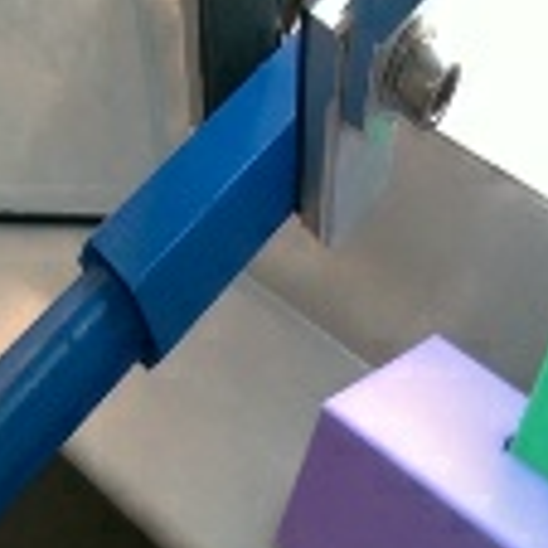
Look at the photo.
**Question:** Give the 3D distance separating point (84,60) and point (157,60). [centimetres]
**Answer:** 11.1 centimeters

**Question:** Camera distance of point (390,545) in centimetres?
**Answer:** 28.5 centimeters

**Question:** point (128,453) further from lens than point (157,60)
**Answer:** no

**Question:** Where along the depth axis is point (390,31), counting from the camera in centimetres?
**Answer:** 10.9 centimeters

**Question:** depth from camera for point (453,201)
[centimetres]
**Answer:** 58.4 centimeters

